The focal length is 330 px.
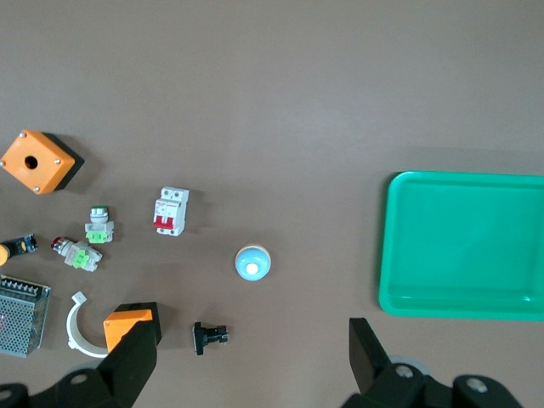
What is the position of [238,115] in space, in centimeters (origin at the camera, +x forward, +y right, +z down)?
(57.0, -6.2, -15.6)

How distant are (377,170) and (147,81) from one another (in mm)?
430

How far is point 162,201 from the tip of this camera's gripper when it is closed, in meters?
0.410

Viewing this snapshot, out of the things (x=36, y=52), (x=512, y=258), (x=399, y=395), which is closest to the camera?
(x=399, y=395)

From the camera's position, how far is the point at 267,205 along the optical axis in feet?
1.952

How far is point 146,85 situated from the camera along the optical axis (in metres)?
0.562

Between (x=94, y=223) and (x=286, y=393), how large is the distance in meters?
0.489

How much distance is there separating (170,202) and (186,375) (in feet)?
1.181

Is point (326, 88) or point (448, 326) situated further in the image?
point (448, 326)

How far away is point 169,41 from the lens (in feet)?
1.808

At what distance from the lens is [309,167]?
585 millimetres

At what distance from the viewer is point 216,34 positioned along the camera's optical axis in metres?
0.549

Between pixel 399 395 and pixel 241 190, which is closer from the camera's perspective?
pixel 399 395

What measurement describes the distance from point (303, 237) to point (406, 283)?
0.215m

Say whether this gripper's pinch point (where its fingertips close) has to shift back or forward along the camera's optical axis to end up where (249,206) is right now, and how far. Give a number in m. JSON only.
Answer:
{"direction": "forward", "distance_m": 0.432}

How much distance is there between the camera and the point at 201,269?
0.614m

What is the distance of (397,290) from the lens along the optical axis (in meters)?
0.619

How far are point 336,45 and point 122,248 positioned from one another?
0.524 metres

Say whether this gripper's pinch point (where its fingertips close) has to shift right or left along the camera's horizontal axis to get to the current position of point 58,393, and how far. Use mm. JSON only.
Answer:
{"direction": "left", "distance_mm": 54}

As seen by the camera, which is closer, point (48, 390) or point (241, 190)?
point (48, 390)

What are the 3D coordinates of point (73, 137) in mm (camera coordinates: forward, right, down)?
(576, -354, -120)

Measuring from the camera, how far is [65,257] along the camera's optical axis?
22.81 inches

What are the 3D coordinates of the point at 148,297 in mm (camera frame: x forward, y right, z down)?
(623, -239, 174)

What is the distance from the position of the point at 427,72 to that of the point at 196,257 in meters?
0.522

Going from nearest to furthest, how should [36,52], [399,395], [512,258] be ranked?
[399,395] → [36,52] → [512,258]

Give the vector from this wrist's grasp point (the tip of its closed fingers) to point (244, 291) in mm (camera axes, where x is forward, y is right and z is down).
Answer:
(457, -45, 104)

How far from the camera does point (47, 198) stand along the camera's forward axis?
59.2 cm
